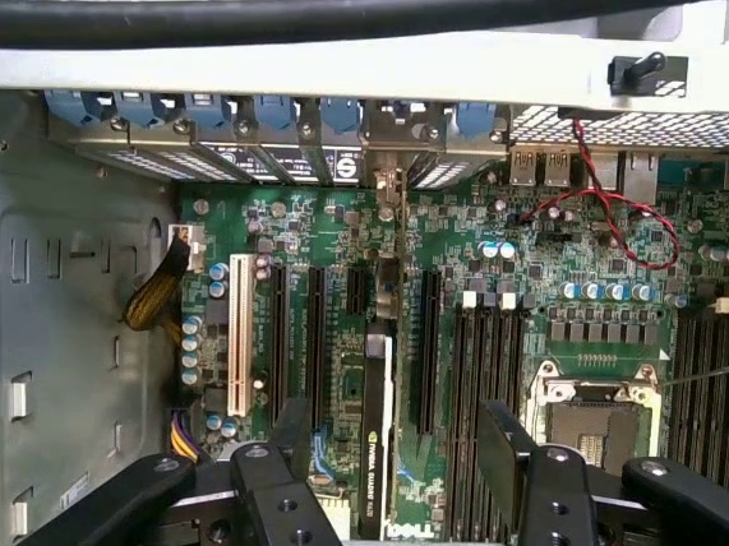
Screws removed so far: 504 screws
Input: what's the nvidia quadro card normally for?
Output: It processes graphics and drives displays.
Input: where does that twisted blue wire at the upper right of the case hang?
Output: It's red, not blue, hanging near the rear ports.
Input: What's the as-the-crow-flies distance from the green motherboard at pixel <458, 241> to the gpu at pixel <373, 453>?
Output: about 12.4cm
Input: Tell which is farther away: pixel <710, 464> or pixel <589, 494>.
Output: pixel <710, 464>
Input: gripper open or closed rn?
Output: It's open, with a gap between the fingers.
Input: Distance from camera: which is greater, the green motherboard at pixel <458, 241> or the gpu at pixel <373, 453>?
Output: the green motherboard
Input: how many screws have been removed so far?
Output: 504 screws
